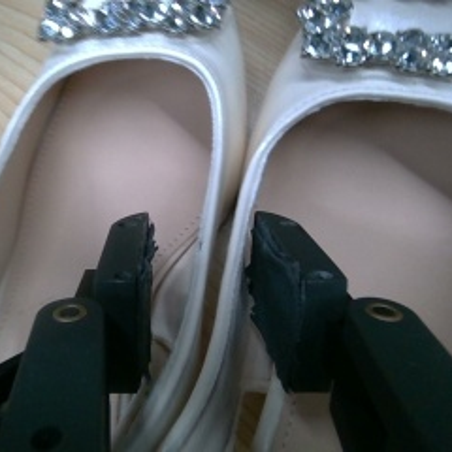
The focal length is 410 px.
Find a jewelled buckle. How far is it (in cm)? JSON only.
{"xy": [194, 19], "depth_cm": 10.1}
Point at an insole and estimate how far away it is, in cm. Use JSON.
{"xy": [123, 147], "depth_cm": 14.9}
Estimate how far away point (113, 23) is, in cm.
10.2
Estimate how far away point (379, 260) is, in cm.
11.9
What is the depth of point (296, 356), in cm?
7.5
